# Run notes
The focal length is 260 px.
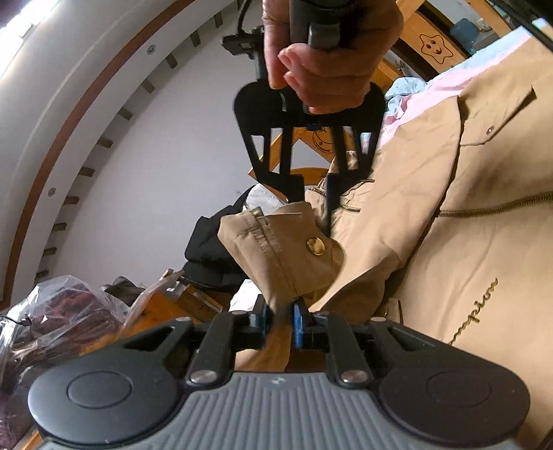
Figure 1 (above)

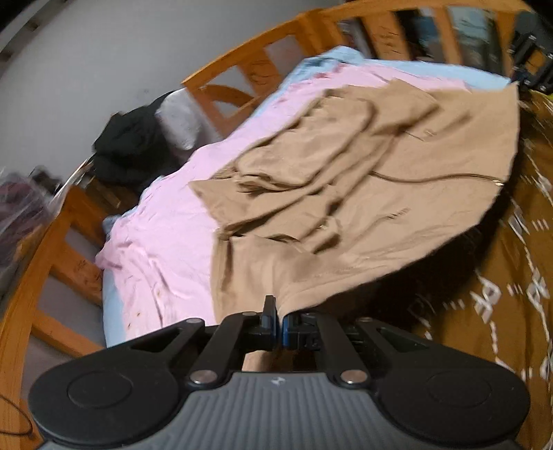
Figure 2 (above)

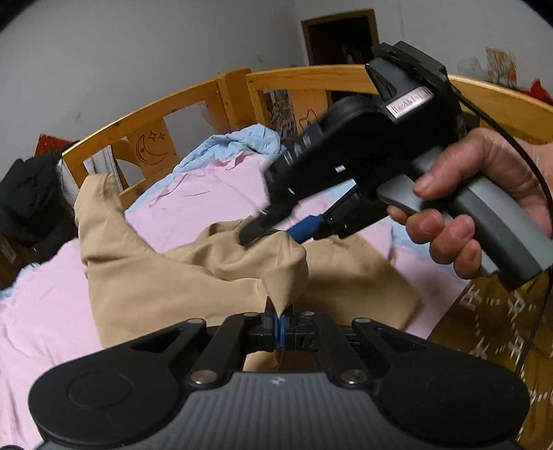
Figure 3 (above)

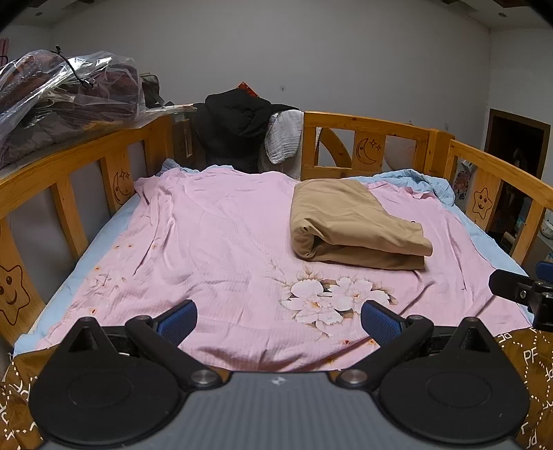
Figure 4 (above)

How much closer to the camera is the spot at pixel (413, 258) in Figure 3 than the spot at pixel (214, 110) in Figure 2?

0.43 m

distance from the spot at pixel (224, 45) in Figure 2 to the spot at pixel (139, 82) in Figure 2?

0.83 m

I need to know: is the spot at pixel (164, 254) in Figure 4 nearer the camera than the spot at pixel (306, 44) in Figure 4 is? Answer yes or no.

yes

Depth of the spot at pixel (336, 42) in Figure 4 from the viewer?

1.83 m

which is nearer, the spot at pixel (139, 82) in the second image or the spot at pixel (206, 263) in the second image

the spot at pixel (206, 263) in the second image

